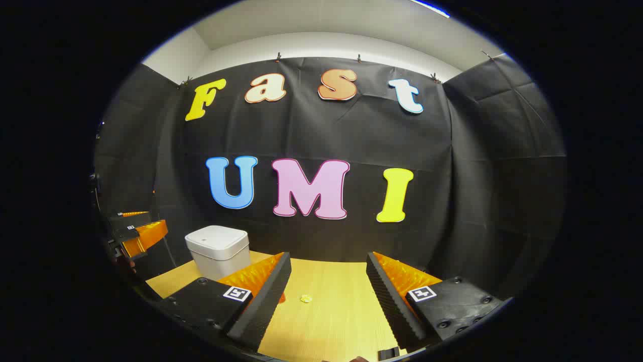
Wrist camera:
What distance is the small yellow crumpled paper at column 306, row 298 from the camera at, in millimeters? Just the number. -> 505
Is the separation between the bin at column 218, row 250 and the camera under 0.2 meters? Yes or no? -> no
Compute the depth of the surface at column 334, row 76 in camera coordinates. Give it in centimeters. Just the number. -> 68.4
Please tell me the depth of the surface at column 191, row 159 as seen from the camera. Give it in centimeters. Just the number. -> 72.7
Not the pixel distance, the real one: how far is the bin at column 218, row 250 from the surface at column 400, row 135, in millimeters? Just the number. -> 944
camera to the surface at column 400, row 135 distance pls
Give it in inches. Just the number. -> 27.8
